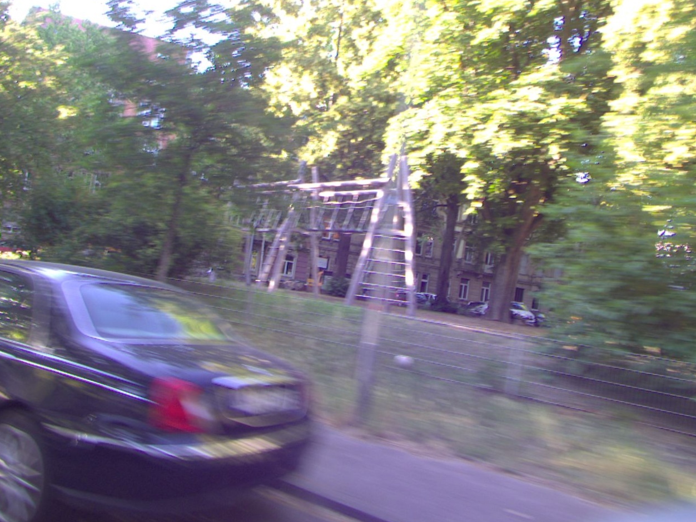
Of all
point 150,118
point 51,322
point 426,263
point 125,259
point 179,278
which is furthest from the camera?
point 426,263

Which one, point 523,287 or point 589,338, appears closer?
point 589,338

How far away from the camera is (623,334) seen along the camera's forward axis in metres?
7.26

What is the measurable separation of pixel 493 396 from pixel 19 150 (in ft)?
35.2

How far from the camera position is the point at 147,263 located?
12.0 metres

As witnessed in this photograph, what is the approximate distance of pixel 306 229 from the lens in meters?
22.4

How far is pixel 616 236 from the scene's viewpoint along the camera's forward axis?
807 centimetres

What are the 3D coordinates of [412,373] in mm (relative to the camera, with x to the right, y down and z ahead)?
(974, 1652, 8256)

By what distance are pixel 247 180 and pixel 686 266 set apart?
6.41m

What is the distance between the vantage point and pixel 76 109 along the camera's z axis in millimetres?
14694

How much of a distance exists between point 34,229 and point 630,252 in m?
13.2

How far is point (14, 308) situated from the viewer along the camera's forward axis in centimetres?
334

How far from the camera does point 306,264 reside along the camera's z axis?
5287 centimetres

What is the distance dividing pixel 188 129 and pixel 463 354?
530cm

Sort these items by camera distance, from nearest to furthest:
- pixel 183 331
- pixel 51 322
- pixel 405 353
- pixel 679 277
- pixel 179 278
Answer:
pixel 51 322 → pixel 183 331 → pixel 679 277 → pixel 405 353 → pixel 179 278

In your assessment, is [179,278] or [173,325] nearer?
[173,325]

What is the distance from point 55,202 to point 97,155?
5.63 metres

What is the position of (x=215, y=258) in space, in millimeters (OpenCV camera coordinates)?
(-3127, -42, 13029)

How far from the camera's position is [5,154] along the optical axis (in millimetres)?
12228

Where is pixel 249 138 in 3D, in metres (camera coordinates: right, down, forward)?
(-1.64, -1.96, 9.25)

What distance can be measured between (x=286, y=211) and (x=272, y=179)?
67cm

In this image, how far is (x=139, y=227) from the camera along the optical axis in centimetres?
1227

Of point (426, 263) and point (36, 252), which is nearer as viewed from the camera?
point (36, 252)
